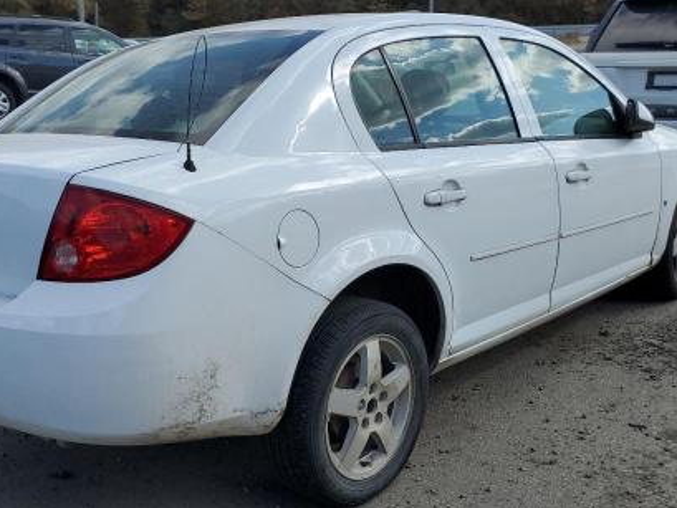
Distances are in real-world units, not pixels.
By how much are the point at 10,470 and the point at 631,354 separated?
2863 millimetres

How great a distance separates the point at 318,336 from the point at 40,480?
1.18m

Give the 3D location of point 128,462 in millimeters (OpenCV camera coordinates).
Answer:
(-760, 754, 3341)

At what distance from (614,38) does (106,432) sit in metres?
7.32

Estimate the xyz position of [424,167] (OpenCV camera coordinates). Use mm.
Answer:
(288, -289, 3223)

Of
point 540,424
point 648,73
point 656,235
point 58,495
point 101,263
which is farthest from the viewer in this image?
point 648,73

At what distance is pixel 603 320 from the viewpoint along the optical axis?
5.09 metres

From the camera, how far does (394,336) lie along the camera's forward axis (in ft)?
10.1

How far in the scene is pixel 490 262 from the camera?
3514 millimetres

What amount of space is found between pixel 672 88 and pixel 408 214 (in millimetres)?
5909

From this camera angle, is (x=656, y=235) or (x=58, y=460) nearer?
(x=58, y=460)

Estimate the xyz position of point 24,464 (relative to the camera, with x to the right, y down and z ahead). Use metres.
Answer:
(-1.14, 0.76, 3.32)

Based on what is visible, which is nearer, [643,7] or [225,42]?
[225,42]

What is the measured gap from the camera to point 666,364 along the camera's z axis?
173 inches

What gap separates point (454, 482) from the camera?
324 cm

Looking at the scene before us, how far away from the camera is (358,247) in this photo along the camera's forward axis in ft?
9.52

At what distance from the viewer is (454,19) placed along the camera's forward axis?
378 cm

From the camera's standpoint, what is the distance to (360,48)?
326 centimetres

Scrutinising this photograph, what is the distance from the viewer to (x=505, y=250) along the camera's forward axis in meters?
3.58

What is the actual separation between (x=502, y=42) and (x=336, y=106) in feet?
3.83

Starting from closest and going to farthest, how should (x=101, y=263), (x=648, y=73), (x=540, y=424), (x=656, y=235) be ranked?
(x=101, y=263), (x=540, y=424), (x=656, y=235), (x=648, y=73)

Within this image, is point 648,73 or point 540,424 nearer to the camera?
point 540,424

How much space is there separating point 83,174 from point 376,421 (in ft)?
4.09
